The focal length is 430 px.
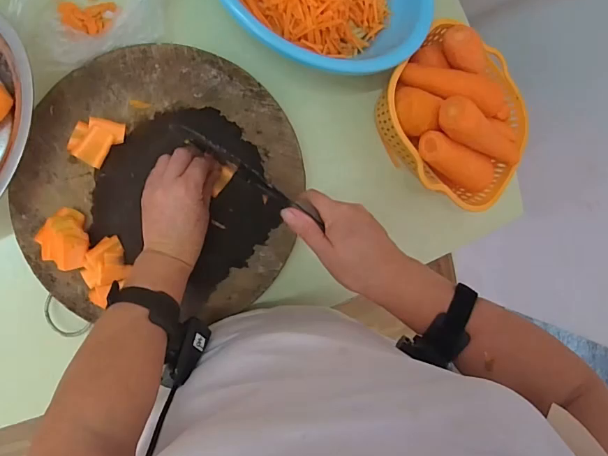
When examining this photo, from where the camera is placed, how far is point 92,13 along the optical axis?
0.434 meters

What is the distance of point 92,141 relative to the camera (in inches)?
16.36

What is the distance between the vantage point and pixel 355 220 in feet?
1.316

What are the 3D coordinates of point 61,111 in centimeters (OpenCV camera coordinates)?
(-26.1, -13.8, 41.0)

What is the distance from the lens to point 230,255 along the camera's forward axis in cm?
48.9

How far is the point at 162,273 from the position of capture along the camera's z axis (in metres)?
0.386

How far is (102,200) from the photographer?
1.432 feet

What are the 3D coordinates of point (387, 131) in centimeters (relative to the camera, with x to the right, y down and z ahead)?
(11.4, -12.7, 55.2)

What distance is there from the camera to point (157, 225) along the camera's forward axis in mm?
412

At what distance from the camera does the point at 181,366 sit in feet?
1.215

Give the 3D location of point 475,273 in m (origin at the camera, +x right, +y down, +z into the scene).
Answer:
(0.498, 0.115, 1.157)

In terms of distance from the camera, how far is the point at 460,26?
51.4 cm
